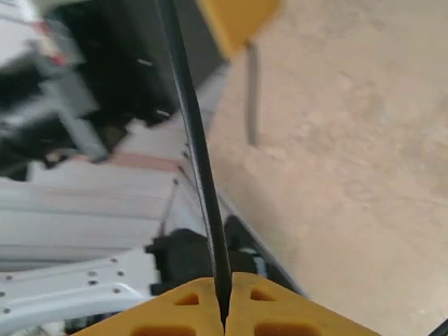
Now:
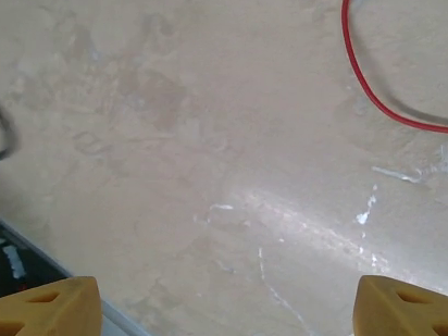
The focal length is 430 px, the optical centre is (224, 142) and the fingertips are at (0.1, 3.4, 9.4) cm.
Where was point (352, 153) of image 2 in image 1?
out of view
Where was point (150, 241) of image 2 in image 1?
[399, 292]
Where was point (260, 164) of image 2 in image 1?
out of view
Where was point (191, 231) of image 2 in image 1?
out of view
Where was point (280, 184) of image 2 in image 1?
out of view
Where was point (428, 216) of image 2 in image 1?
out of view
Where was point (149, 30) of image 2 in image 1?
[445, 109]
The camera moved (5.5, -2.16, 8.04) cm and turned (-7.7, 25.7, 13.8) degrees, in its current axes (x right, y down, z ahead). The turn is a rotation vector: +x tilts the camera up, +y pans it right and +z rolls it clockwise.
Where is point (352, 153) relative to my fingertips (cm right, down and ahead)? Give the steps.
Match in image 1: out of view, so can't triangulate
Estimated depth ≈ 25.0 cm
Right of the camera = (x - centre x) × depth / focal length = (352 - 224) × 25.0 / 430 = 7.4 cm
Down from the camera = (y - centre y) × depth / focal length = (153 - 142) × 25.0 / 430 = 0.6 cm
Offset = (right, down, depth) - fingertips = (7.4, 0.6, 25.0) - (0.1, 3.4, 9.4) = (7.3, -2.8, 15.6) cm
Would closing now pinch that exact spot? no
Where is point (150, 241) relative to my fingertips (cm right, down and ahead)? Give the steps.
Match in image 1: (399, 292)
Lens distortion: small
Without the rotation = (399, 292) rotated by (7.7, -25.7, -13.8) degrees = (217, 201)
Disparity in x = 217 - 150 = 67 px
Pixels from centre = 217 - 224 = -7 px
Depth = (focal length × move right - pixels from centre × move ahead) / disparity = (430 × 5.5 - (-7) × 8.04) / 67 = (2365 - (-56.28)) / 67 = 2421.28 / 67 = 36.1 cm
Right of the camera = (x - centre x) × depth / focal length = (150 - 224) × 36.1 / 430 = -6.2 cm
Down from the camera = (y - centre y) × depth / focal length = (241 - 142) × 36.1 / 430 = 8.3 cm
Offset = (right, down, depth) - fingertips = (-6.2, 8.3, 36.1) - (0.1, 3.4, 9.4) = (-6.3, 4.9, 26.7) cm
Would closing now pinch that exact spot? no
